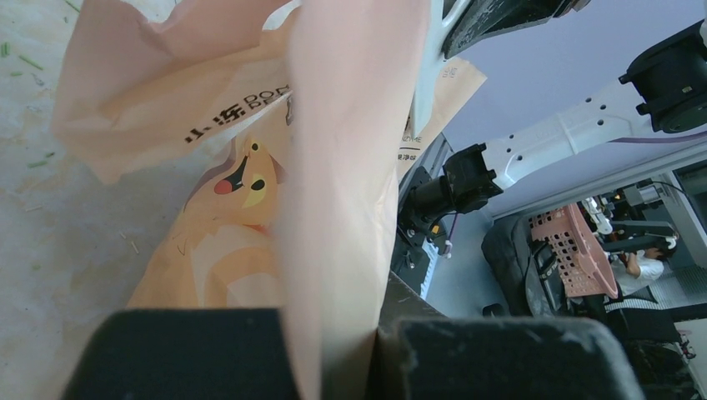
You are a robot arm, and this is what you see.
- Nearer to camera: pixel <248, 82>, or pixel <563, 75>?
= pixel <248, 82>
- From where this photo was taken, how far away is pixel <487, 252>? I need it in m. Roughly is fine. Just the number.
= 0.77
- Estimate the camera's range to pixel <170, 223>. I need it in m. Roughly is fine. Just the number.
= 0.30
